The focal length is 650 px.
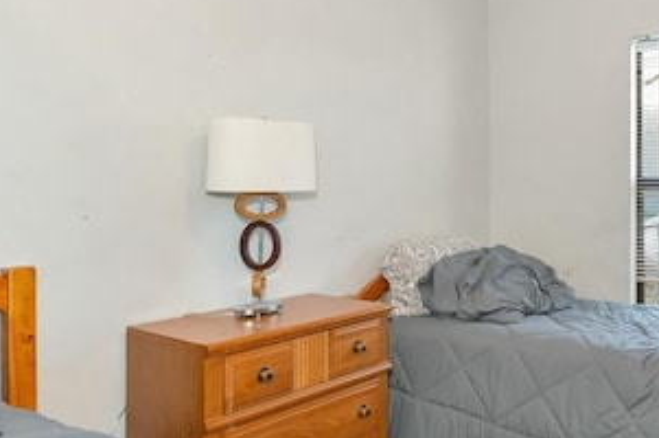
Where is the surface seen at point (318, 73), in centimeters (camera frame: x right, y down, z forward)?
(-3, -62, 280)

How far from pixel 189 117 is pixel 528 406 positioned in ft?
5.17

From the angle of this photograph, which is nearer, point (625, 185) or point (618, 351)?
point (618, 351)

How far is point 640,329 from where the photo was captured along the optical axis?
7.60 feet

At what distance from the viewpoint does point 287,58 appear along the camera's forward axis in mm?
2685

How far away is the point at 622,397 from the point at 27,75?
6.75 feet

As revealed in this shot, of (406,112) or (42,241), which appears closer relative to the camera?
(42,241)

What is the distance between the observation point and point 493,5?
362cm

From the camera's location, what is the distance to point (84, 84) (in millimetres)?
2189

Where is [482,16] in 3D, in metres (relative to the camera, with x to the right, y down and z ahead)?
(0.89, -1.17, 3.61)

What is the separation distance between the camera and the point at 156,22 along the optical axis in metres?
2.32

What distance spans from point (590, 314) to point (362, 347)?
1040 mm

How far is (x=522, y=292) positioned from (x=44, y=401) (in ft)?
5.68

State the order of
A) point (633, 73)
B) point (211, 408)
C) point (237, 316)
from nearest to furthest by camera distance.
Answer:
point (211, 408) → point (237, 316) → point (633, 73)

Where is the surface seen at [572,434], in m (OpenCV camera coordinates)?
(0.83, 0.74, 2.09)

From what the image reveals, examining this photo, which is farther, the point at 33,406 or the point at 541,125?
the point at 541,125

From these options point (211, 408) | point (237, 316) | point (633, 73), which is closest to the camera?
point (211, 408)

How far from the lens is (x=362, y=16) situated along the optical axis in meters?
2.98

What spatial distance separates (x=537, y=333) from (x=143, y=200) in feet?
4.78

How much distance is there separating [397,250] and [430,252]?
0.15 metres

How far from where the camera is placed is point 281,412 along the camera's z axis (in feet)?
6.87

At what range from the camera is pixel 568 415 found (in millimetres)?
2112

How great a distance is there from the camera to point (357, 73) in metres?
2.96
